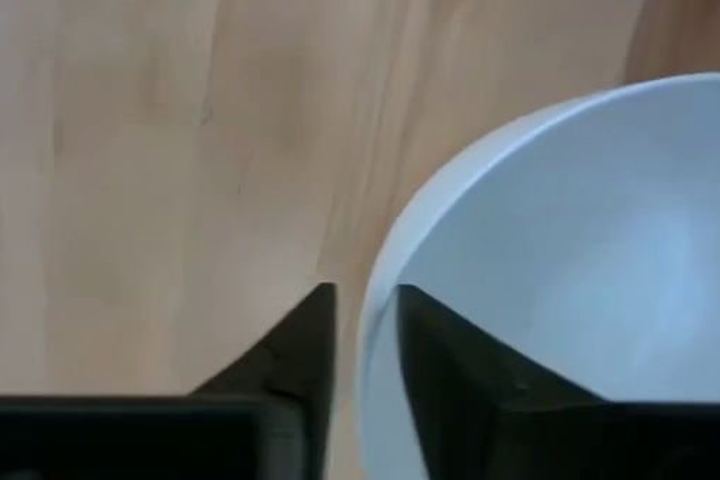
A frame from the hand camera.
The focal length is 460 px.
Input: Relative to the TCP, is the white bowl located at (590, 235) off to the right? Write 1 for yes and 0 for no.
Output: 1
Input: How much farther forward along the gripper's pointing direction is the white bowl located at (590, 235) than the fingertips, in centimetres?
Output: 3.8 cm ahead.
